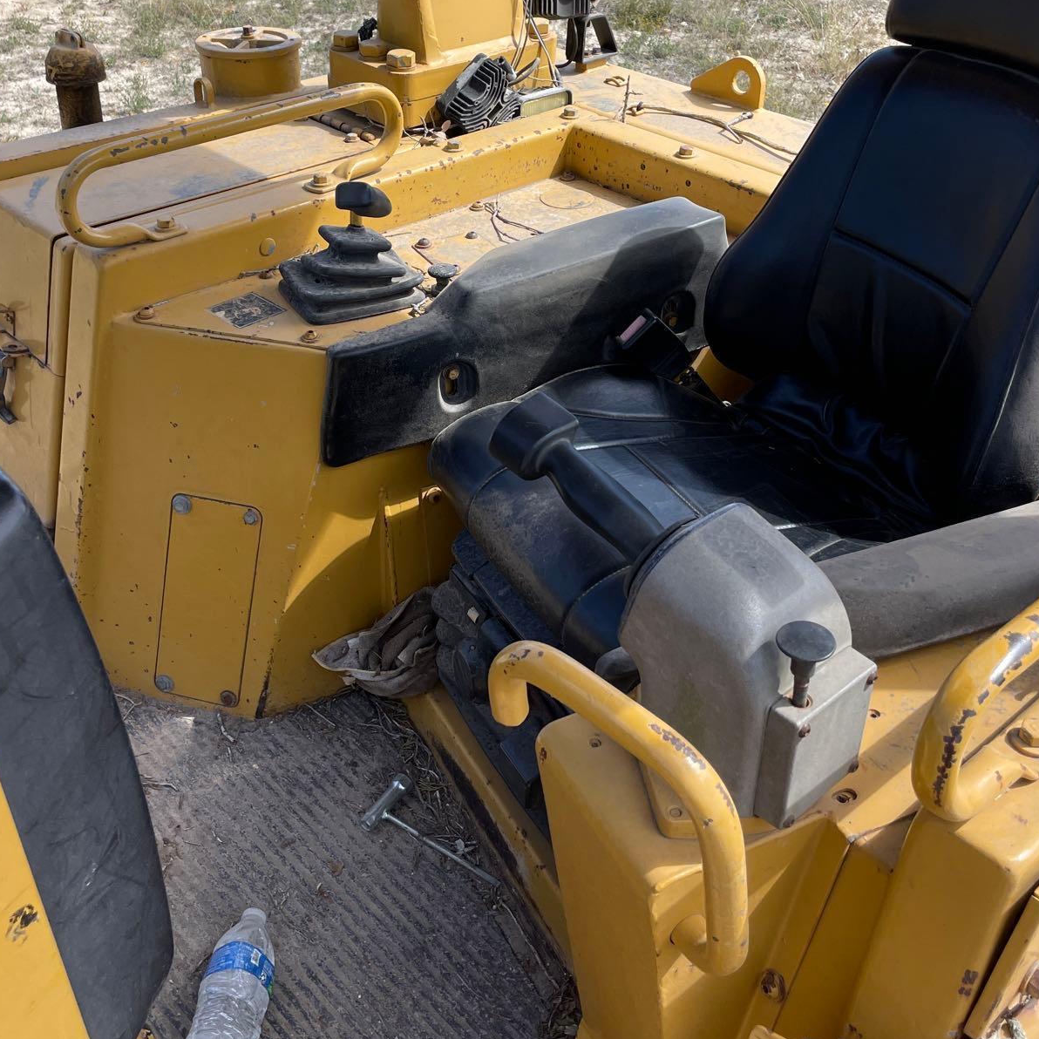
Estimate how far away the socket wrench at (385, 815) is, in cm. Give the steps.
Edges: (395, 775), (493, 887)
Real size parallel to the image plane ≈ 29.2 cm
Size in the image = √((493 - 395)² + (887 - 775)²) = 149 px
Focal length ≈ 1290 px
Depth = focal length · real size / size in the image = 1290 · 29.2 / 149 = 252.8 cm
